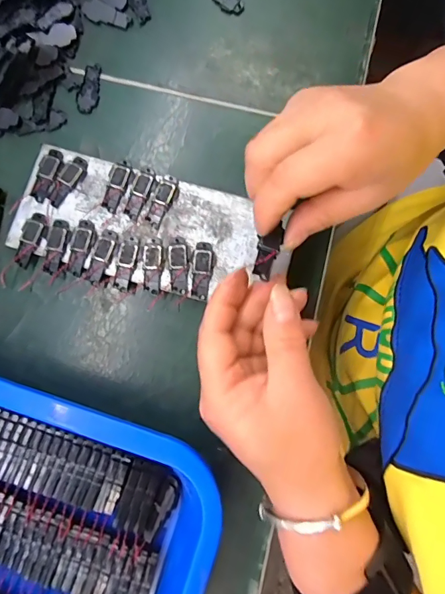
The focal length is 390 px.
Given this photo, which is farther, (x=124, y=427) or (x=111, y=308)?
(x=111, y=308)

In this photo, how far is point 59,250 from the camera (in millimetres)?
273

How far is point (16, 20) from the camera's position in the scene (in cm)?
27.7

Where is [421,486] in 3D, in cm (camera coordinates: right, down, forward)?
(10.7, 9.8, 21.7)

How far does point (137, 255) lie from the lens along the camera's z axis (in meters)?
0.270

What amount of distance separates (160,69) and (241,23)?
0.075 metres

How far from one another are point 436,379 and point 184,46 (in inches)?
11.66

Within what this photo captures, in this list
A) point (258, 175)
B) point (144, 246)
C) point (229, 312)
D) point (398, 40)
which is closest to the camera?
point (258, 175)

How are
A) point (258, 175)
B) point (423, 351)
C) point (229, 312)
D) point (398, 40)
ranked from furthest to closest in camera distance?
point (398, 40) → point (423, 351) → point (229, 312) → point (258, 175)

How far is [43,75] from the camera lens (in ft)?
0.922

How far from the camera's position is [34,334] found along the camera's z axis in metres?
0.286

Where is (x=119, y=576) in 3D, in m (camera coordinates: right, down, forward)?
(-0.061, 0.163, 0.260)

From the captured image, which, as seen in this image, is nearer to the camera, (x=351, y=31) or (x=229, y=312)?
(x=229, y=312)

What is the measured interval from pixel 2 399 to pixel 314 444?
17.4 cm

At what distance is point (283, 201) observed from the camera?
19.0cm

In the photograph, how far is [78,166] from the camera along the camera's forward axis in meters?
0.275

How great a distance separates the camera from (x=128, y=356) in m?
0.280

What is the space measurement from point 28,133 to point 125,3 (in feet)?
0.424

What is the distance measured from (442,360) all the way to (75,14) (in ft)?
1.189

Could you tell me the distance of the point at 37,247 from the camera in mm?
276

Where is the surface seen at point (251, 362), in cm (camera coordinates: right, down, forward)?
(1.8, 3.5, 23.2)

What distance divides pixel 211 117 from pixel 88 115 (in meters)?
0.095

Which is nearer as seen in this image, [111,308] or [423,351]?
[423,351]
